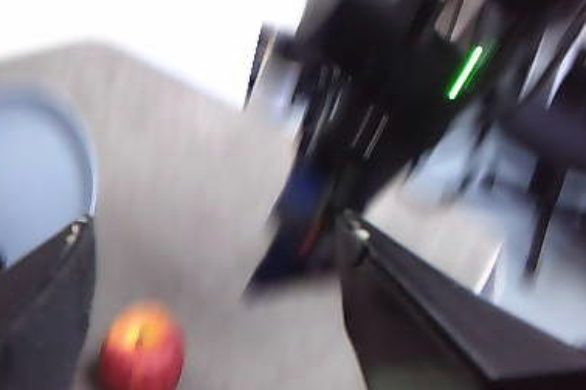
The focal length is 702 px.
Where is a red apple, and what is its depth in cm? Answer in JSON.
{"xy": [139, 354], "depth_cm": 56.8}
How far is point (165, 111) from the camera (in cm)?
109.1
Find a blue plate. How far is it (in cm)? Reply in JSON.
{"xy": [12, 172], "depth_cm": 68.2}
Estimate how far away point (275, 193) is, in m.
0.939
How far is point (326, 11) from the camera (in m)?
0.385
